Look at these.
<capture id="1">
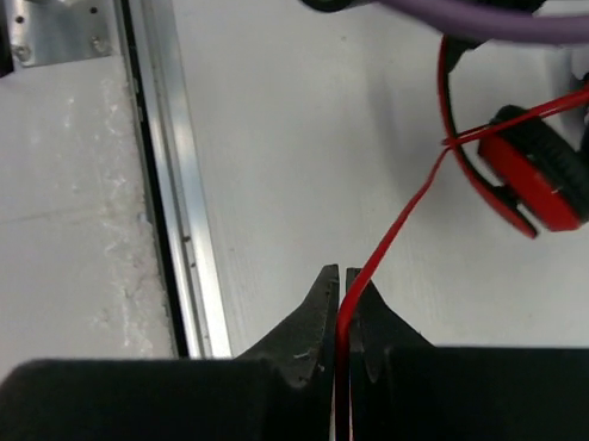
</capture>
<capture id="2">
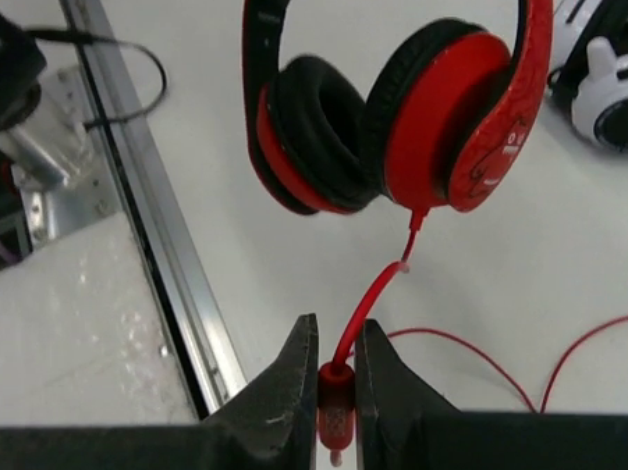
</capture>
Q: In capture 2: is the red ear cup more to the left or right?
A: Right
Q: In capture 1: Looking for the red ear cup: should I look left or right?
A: Right
